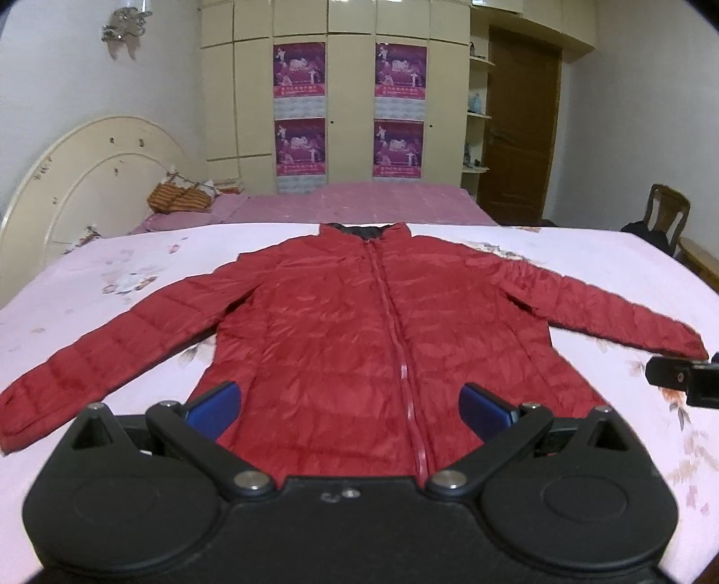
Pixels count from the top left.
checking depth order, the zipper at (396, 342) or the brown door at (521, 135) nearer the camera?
the zipper
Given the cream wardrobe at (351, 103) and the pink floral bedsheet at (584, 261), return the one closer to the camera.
the pink floral bedsheet
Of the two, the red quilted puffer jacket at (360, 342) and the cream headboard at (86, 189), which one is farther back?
the cream headboard
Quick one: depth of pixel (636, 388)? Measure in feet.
about 1.0 ft
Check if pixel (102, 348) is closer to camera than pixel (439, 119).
yes
